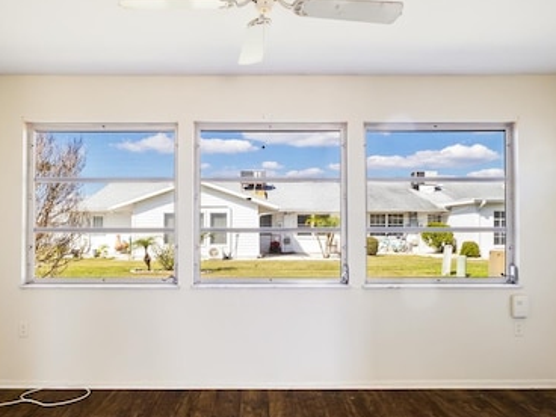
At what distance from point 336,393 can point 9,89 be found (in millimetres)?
3569

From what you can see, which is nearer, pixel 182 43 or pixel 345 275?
pixel 182 43

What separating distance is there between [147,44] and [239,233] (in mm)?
1557

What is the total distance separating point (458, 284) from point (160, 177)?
8.53 ft

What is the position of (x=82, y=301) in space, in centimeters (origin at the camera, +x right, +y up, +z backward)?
(-158, -76, -339)

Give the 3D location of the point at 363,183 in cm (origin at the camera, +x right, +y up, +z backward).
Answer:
(70, 19, -354)

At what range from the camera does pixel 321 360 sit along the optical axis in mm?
3374

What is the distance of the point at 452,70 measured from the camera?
3462 millimetres

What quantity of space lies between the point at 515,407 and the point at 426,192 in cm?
175

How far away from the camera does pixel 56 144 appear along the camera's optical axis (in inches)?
143

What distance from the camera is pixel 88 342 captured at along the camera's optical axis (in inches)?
132

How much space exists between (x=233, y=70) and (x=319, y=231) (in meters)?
1.46

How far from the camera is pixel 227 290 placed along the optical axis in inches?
135

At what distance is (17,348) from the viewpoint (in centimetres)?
335

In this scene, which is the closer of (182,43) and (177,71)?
(182,43)

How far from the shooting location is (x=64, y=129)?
142 inches

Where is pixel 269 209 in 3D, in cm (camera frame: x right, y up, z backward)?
(-7, -2, -362)

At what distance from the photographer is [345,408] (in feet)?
9.77

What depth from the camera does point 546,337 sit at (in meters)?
3.42

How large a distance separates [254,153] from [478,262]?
209 cm
